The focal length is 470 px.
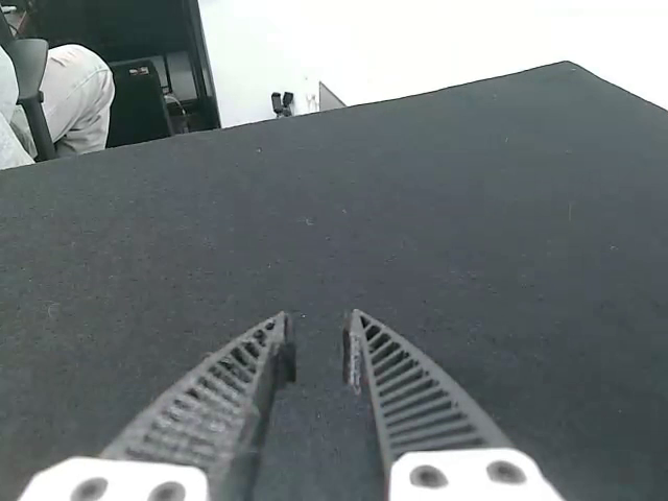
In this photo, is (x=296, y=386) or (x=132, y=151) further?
(x=132, y=151)

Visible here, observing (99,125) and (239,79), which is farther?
(239,79)

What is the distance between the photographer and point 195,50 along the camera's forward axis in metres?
1.079

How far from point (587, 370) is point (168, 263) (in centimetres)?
22.9

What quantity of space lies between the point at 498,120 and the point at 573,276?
16.5 centimetres

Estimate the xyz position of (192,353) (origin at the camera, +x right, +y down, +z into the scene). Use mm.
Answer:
(-68, 55, 238)

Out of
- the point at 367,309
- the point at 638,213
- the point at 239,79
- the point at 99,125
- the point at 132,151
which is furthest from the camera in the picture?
the point at 239,79

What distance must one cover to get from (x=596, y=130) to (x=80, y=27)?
1.062 meters

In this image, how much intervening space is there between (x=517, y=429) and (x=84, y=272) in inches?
9.66

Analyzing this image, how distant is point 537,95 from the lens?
403 millimetres

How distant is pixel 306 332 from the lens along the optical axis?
0.244m

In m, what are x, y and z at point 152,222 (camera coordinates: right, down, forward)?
(-0.115, -0.014, 0.312)

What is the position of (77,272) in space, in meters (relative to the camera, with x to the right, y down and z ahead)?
(-0.148, 0.017, 0.281)

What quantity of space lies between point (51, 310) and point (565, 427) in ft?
0.860

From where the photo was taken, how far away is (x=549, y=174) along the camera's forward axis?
326mm

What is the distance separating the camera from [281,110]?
1088 mm

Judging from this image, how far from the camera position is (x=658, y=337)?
0.230 m

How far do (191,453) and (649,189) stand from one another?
13.12 inches

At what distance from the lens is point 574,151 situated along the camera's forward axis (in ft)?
1.127

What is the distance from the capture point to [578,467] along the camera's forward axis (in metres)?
0.189

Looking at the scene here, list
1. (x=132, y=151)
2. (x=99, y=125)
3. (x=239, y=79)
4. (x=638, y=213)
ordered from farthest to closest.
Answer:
1. (x=239, y=79)
2. (x=99, y=125)
3. (x=132, y=151)
4. (x=638, y=213)

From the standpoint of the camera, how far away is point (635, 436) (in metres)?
0.196

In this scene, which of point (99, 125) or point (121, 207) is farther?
point (99, 125)
